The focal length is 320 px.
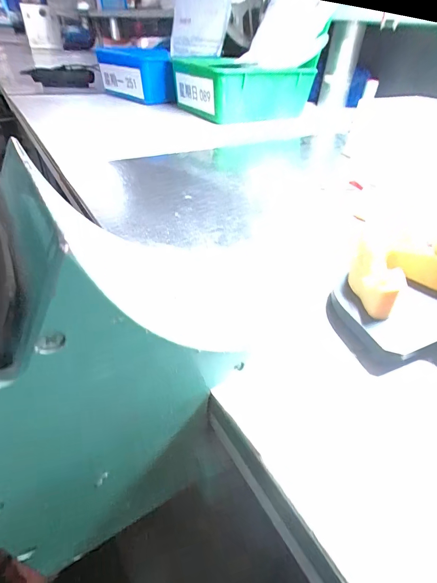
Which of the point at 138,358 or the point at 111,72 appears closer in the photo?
the point at 138,358

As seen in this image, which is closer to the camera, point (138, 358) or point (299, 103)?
point (138, 358)

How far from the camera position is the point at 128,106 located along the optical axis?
0.59 m

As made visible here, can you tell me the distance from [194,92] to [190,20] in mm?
285

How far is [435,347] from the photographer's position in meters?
0.13

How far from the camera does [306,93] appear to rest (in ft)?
1.65

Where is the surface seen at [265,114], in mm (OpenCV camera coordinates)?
(71, -268, 491)

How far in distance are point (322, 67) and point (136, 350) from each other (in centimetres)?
68.3

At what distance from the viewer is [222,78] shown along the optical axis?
405 millimetres

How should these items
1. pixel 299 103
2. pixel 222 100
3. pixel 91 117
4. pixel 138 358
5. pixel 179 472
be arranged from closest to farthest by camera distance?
pixel 138 358 → pixel 179 472 → pixel 222 100 → pixel 299 103 → pixel 91 117

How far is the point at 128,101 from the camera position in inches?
22.77

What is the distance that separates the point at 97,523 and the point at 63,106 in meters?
0.77

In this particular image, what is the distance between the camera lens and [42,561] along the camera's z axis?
122mm

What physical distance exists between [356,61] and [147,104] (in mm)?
368

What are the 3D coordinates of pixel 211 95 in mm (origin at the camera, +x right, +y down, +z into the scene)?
(-9, -272, 451)

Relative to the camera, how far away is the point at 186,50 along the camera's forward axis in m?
0.62

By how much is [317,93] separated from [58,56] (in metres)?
1.83

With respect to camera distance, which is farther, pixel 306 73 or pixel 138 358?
pixel 306 73

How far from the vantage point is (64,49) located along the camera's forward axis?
1.64 meters

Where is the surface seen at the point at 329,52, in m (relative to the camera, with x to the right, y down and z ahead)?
(0.193, -0.416, 0.565)

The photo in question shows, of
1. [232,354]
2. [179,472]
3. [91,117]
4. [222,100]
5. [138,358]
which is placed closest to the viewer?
[138,358]

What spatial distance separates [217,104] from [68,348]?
0.46 m

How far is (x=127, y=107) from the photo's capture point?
60.9cm
